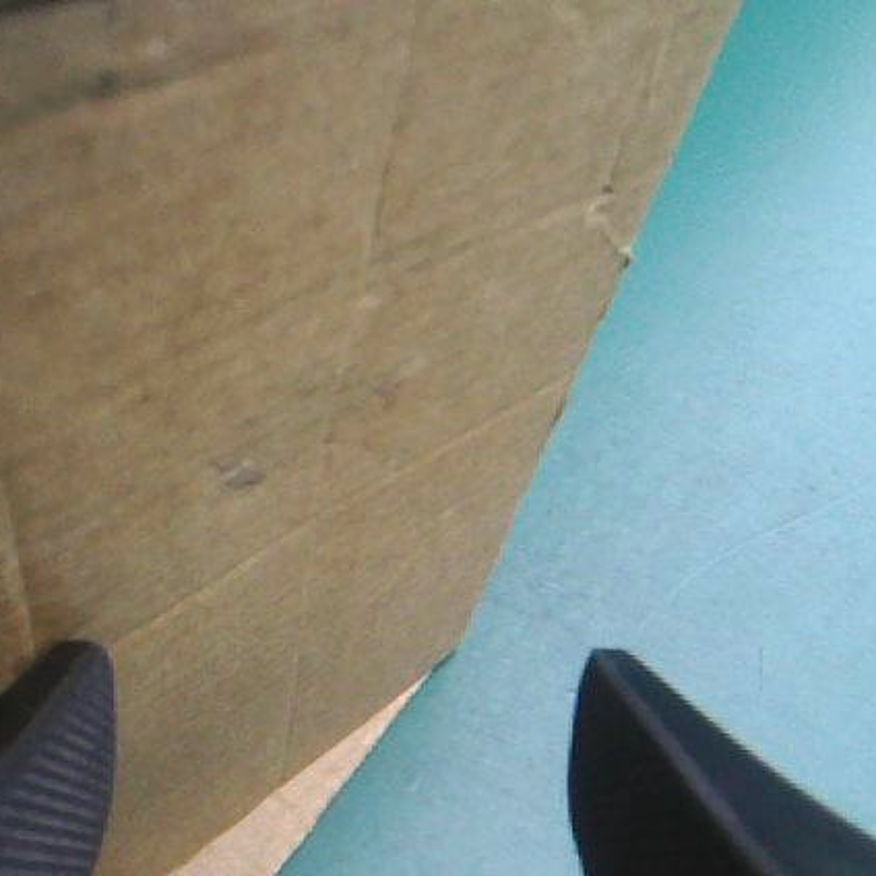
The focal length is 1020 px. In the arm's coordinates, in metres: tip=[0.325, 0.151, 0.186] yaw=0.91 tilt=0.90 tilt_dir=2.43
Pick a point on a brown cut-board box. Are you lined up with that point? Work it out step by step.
Brown cut-board box: at (151, 329)
Spot straight below the gripper: (293, 868)
Offset right in the image: about -0.022 m
Offset up in the image: about 0.022 m
Image right, in the arm's axes = (cos(yaw), sin(yaw)) = (cos(0.91), sin(0.91)) = (0.614, 0.790)
Image up, in the arm's axes = (-sin(yaw), cos(yaw)) = (-0.790, 0.614)
Move = offset right * image right + offset up * image up = -0.022 * (0.614, 0.790) + 0.022 * (-0.790, 0.614) = (-0.031, -0.004) m
New position = tip + move = (0.325, 0.151) + (-0.031, -0.004) = (0.294, 0.147) m
Length of the move = sqrt((-0.031)^2 + (-0.004)^2) = 0.031 m
Lined up (within 0.02 m)? 0.031 >= 0.02, so no
